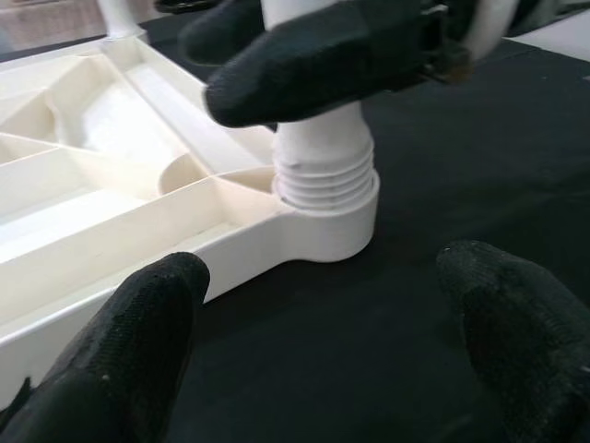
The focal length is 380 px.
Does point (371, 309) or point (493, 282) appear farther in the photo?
point (371, 309)

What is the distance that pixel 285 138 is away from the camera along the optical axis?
0.632 feet

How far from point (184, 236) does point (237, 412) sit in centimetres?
11.0

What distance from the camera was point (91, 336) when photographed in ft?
0.20

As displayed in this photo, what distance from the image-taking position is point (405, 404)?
0.17m

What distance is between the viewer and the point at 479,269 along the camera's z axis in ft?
0.27

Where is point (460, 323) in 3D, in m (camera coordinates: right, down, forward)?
(0.038, 0.024, 0.087)

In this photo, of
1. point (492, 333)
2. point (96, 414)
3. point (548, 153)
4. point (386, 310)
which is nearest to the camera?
point (96, 414)

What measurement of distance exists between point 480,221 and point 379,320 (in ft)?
0.36

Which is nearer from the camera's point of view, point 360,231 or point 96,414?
point 96,414

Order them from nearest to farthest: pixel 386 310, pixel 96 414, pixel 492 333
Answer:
pixel 96 414 → pixel 492 333 → pixel 386 310

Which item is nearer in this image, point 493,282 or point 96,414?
point 96,414

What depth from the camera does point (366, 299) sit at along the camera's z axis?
0.706 ft

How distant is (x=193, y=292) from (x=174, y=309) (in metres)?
0.01

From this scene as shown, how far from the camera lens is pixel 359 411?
171 millimetres

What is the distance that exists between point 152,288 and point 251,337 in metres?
0.14

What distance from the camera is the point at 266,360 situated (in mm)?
194

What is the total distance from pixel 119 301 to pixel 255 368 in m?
0.14

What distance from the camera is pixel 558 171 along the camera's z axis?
0.948 ft

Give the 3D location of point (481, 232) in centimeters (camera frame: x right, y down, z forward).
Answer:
(12.1, 0.8, 24.7)

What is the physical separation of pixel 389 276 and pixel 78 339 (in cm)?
18.7

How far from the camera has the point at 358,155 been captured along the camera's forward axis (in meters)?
0.20

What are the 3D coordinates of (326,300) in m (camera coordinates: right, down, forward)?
(0.016, 0.046, 0.217)
